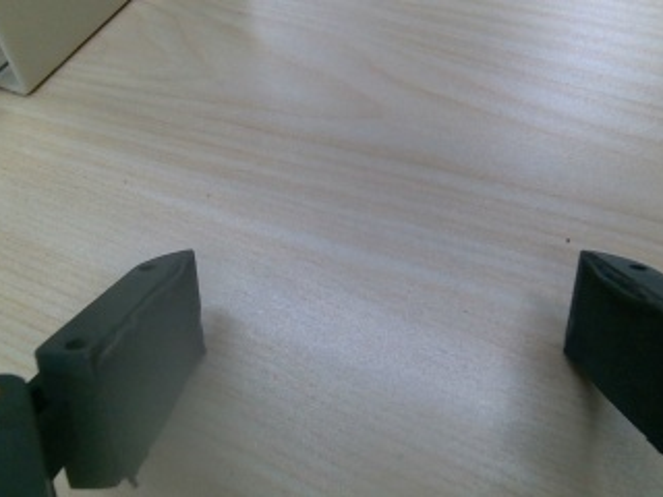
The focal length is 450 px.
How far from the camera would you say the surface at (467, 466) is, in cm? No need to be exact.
9 centimeters.
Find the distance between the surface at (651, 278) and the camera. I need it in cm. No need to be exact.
7 centimeters.
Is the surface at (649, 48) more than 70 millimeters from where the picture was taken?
Yep.
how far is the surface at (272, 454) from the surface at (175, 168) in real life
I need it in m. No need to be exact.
0.08 meters.
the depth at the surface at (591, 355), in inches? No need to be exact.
3 inches.
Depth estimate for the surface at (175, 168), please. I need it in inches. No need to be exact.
5 inches.
